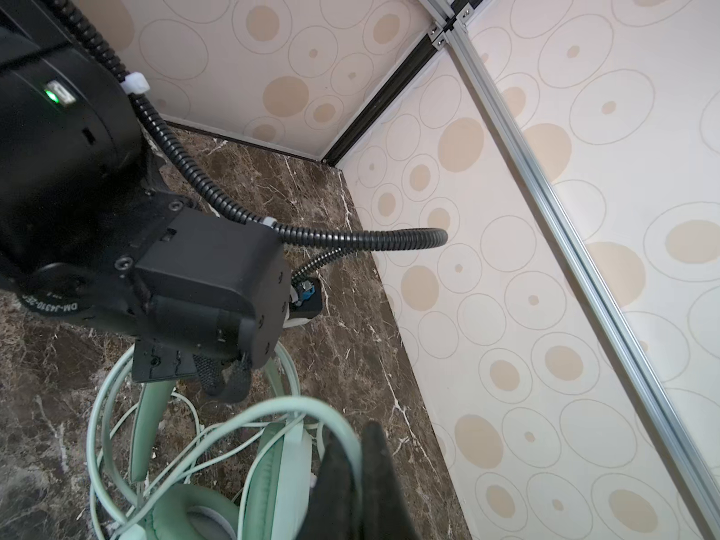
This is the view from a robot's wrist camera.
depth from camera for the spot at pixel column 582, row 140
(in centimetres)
Around 50.8 centimeters.
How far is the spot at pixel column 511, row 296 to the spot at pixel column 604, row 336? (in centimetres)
Roughly 15.1 centimeters.
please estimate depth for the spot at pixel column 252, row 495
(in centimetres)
I'd estimate 14.8 centimeters.
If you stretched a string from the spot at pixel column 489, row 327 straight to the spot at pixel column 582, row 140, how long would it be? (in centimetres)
It comes to 35.6 centimeters.
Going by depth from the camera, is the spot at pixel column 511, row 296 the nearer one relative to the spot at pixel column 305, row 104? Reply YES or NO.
YES
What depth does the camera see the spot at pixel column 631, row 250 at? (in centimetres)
That's 47.6 centimeters.
